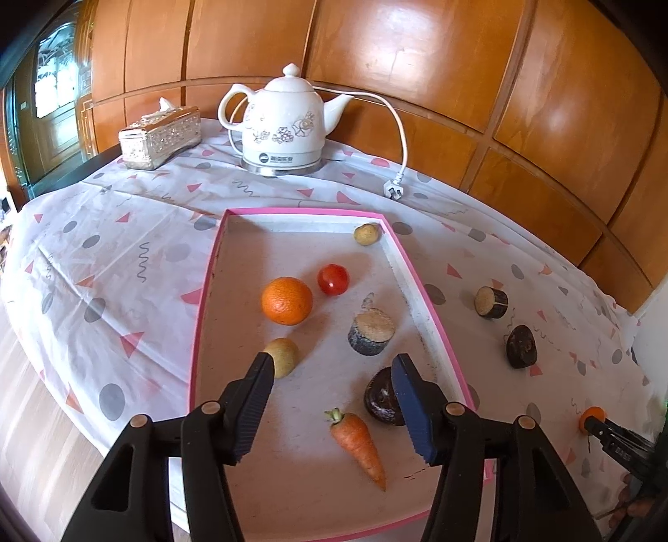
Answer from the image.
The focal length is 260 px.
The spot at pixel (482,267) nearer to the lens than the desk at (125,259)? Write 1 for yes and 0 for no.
0

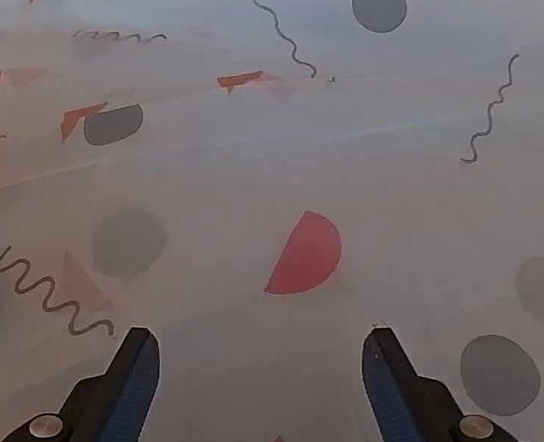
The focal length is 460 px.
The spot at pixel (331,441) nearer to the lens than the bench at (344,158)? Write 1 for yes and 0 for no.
1

